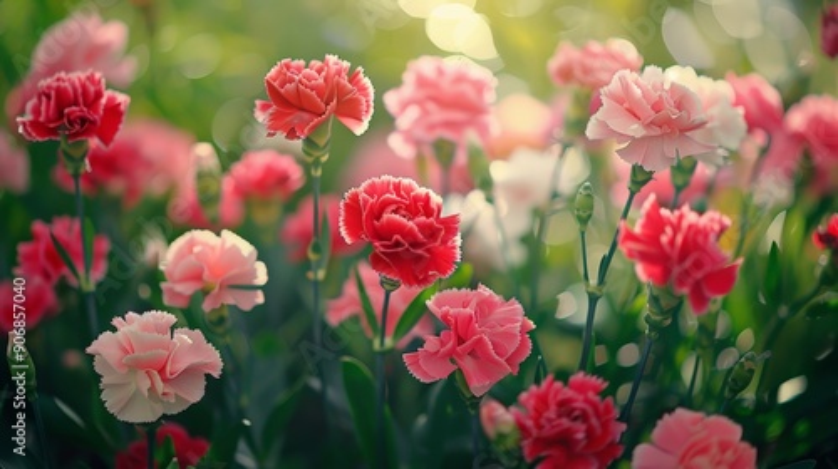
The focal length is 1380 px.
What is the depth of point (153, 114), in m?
1.054
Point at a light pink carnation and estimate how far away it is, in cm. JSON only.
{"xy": [151, 365], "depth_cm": 64.0}
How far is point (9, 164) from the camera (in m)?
0.946
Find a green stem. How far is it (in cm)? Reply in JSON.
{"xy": [86, 260], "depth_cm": 74.1}
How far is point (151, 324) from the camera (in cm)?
64.8
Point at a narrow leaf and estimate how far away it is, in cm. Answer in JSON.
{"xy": [366, 304], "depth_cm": 73.5}
